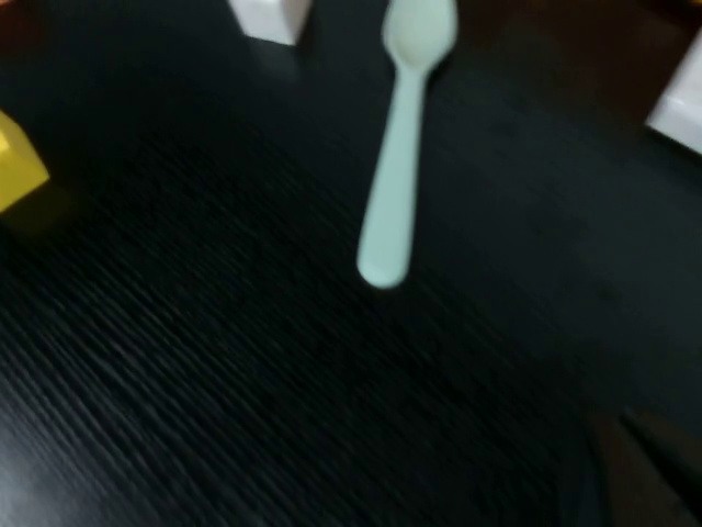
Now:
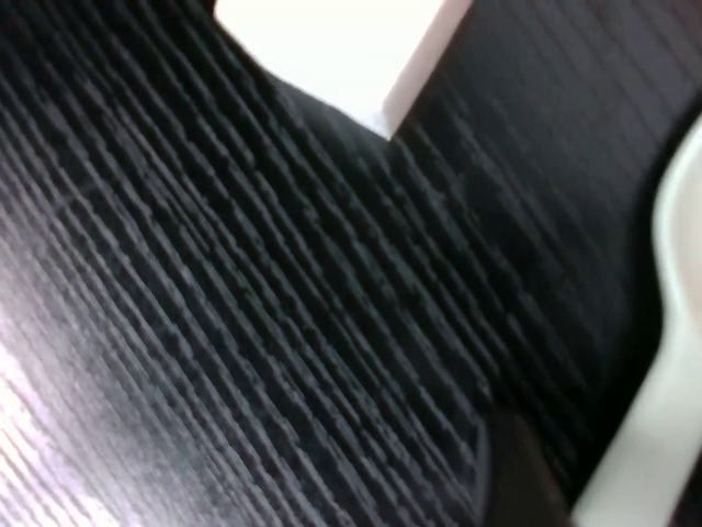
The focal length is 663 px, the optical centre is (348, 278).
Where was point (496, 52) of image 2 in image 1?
[323, 17]
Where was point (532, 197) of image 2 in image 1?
[346, 57]
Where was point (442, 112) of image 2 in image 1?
[309, 38]
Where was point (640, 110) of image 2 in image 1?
[376, 23]
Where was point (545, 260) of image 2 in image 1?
[356, 76]
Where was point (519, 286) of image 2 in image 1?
[349, 87]
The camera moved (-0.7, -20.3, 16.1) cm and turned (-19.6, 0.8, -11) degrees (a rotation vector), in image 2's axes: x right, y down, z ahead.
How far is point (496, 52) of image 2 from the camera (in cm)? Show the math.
Match in image 1: (323, 17)
Lens distortion: small
Without the rotation = (323, 17) rotated by (19.6, -0.8, 11) degrees = (394, -300)
Disparity in y = -300 − 52 = -352 px
Pixels from centre = -300 − 278 = -578 px
Depth = (focal length × move down − pixels from centre × move ahead) ÷ disparity = (663 × (-20.3) − (-578) × 16.1) ÷ (-352) = (-13458.9 − (-9305.8)) ÷ (-352) = -4153.1 ÷ (-352) = 11.8 cm
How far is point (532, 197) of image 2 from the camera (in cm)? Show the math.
Match in image 1: (346, 57)
Lens distortion: small
Without the rotation = (346, 57) rotated by (19.6, -0.8, 11) degrees = (411, -235)
Disparity in y = -235 − 197 = -432 px
Pixels from centre = -235 − 278 = -513 px
Depth = (focal length × move down − pixels from centre × move ahead) ÷ disparity = (663 × (-20.3) − (-513) × 16.1) ÷ (-432) = (-13458.9 − (-8259.3)) ÷ (-432) = -5199.6 ÷ (-432) = 12.0 cm
